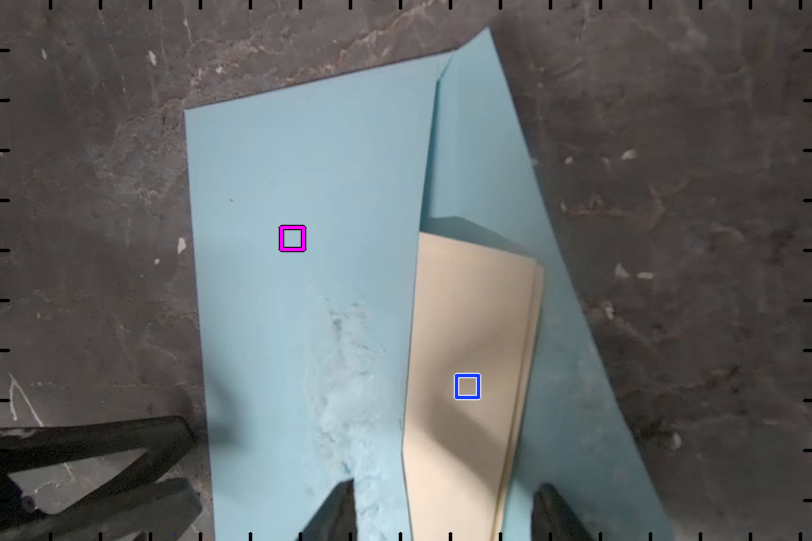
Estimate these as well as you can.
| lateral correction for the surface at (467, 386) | Right: 0.8 cm. |
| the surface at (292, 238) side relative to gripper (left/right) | Left. |
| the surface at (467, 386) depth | 11.3 cm. |
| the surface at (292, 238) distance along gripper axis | 6.4 cm. |
